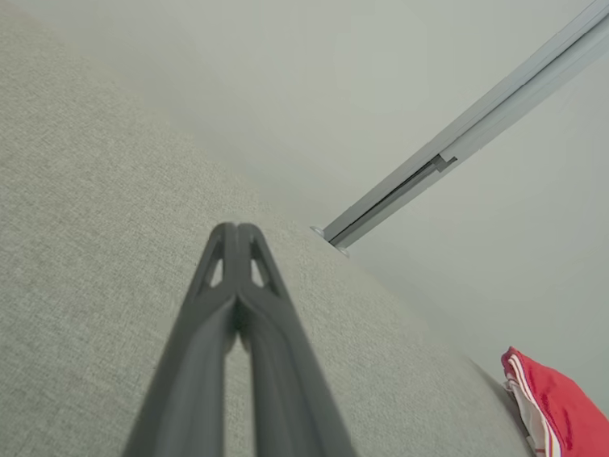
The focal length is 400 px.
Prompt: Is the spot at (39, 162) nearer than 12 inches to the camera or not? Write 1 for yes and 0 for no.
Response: 1

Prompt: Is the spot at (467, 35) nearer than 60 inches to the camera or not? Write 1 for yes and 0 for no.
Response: 1

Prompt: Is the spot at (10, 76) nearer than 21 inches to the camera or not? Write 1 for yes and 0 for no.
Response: 1

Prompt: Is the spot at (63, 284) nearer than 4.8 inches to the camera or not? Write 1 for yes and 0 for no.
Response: 0

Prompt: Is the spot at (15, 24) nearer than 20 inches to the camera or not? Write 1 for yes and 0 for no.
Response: 1

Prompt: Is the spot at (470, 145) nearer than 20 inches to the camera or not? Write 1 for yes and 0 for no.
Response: 0

